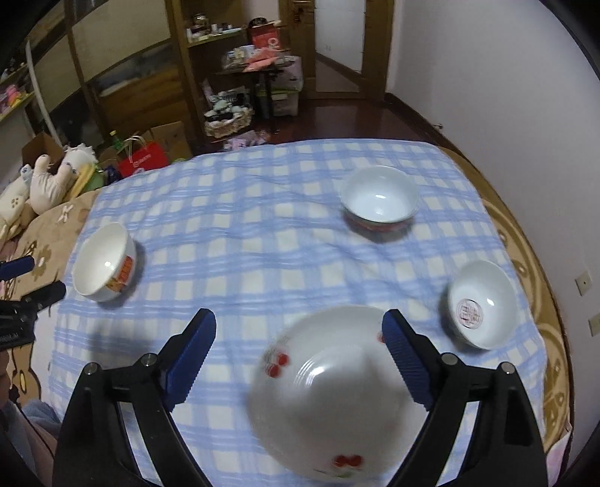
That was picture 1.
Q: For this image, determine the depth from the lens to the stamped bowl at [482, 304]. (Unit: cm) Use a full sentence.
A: The z-distance from the camera to the stamped bowl at [482, 304] is 23.2 centimeters.
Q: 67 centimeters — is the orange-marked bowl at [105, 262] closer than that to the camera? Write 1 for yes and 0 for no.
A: 1
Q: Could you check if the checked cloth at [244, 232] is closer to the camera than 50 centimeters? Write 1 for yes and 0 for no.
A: 1
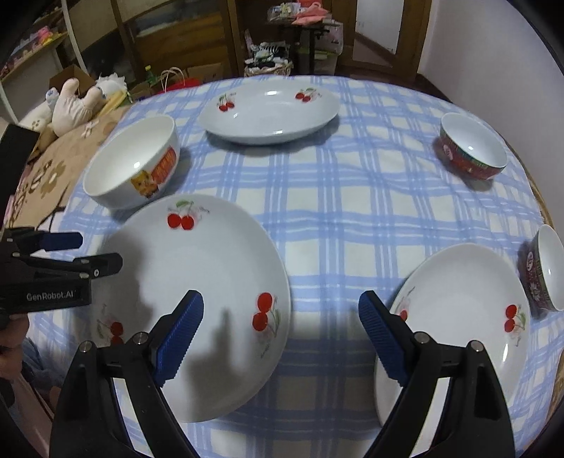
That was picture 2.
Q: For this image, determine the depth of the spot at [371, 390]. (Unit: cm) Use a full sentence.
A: Judging by eye, the spot at [371, 390] is 11.9 centimeters from the camera.
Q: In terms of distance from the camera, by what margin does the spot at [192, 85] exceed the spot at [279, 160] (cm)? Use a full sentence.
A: The depth gap between the spot at [279, 160] and the farther spot at [192, 85] is 53.3 centimeters.
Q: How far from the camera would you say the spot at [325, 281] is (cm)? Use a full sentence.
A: Seen from the camera, the spot at [325, 281] lies at a depth of 16.2 centimeters.
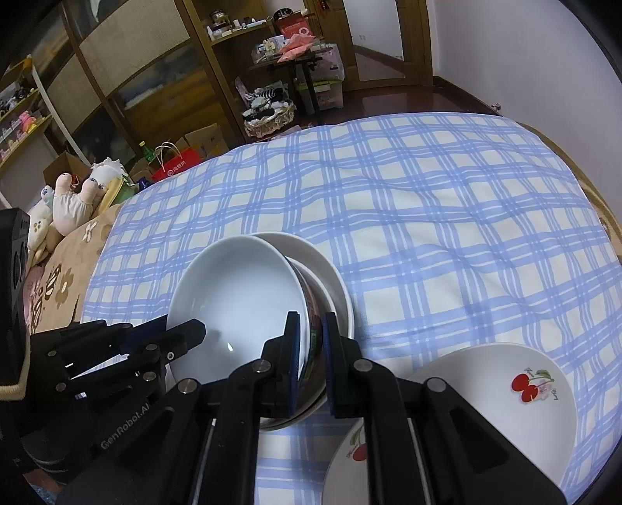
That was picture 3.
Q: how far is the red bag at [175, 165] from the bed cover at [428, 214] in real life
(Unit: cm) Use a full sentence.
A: The Euclidean distance from the bed cover at [428, 214] to the red bag at [175, 165] measures 100.1 centimeters.
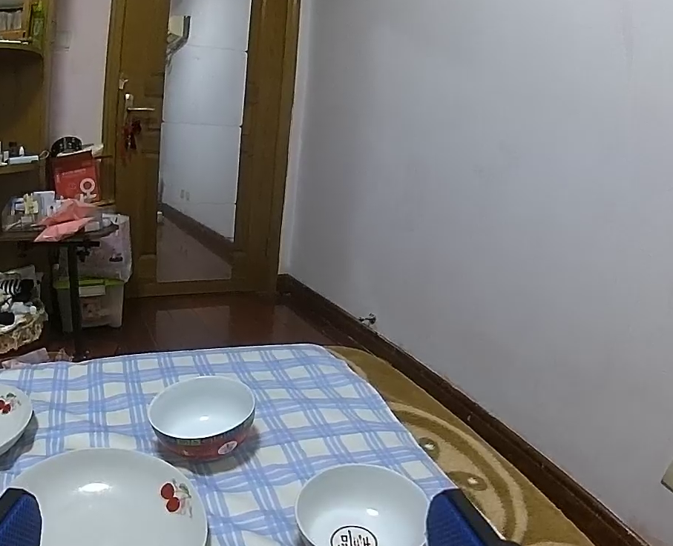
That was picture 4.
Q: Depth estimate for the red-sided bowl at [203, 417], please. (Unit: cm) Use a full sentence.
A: Looking through the camera, the red-sided bowl at [203, 417] is about 46.1 centimeters away.
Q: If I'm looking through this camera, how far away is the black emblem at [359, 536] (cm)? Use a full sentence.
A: Seen from the camera, the black emblem at [359, 536] lies at a depth of 35.0 centimeters.
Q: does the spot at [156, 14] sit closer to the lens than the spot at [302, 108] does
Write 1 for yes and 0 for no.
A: 1
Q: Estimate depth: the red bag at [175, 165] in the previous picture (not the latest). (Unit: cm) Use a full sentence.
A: The estimated depth of the red bag at [175, 165] in the previous picture (not the latest) from the camera is 85.0 centimeters.
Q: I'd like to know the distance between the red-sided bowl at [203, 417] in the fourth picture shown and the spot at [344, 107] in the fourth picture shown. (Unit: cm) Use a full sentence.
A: The estimated distance from the spot at [344, 107] in the fourth picture shown to the red-sided bowl at [203, 417] in the fourth picture shown is 177.7 centimeters.
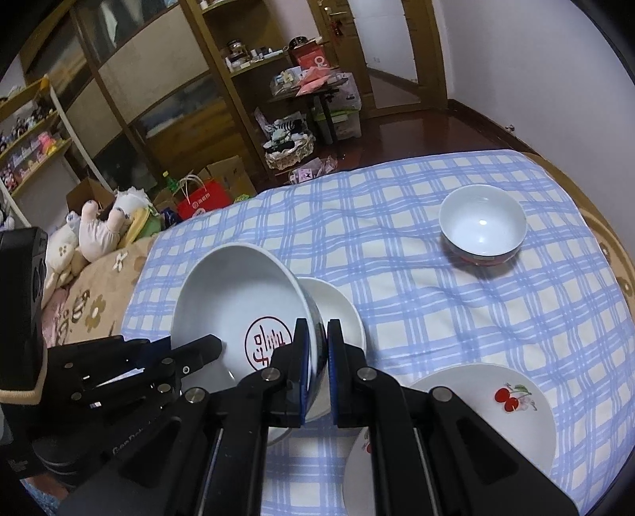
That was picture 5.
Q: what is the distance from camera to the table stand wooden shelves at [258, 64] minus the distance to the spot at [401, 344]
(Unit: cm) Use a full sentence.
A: Along the depth axis, the table stand wooden shelves at [258, 64] lie beyond the spot at [401, 344] by 69.5 centimeters.
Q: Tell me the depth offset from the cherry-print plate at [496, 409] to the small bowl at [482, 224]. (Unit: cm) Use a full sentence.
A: The depth offset of the small bowl at [482, 224] relative to the cherry-print plate at [496, 409] is 11.5 centimeters.
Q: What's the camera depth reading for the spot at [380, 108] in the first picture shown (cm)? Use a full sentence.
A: Looking through the camera, the spot at [380, 108] in the first picture shown is about 167.7 centimeters away.
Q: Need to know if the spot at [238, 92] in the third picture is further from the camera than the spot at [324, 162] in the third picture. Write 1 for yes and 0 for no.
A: 1
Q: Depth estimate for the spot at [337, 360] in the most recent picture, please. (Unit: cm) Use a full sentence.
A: The spot at [337, 360] in the most recent picture sits 8.9 centimeters from the camera.
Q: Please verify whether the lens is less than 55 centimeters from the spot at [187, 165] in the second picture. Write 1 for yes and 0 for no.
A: 1
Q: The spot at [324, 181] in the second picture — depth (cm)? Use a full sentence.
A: The distance between the lens and the spot at [324, 181] in the second picture is 20.5 centimeters.
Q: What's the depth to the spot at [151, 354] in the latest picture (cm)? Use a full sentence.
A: Looking through the camera, the spot at [151, 354] in the latest picture is about 12.8 centimeters away.
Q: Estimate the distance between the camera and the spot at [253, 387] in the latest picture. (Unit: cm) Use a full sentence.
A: The camera sees the spot at [253, 387] in the latest picture at a depth of 7.1 centimeters.
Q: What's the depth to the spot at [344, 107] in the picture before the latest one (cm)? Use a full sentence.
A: The spot at [344, 107] in the picture before the latest one appears at a camera distance of 197.8 centimeters.
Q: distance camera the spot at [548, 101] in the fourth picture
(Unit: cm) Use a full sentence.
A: The camera sees the spot at [548, 101] in the fourth picture at a depth of 114.3 centimeters.
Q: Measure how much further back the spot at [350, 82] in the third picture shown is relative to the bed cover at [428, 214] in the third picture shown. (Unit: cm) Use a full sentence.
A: The range offset of the spot at [350, 82] in the third picture shown beyond the bed cover at [428, 214] in the third picture shown is 127.0 centimeters.
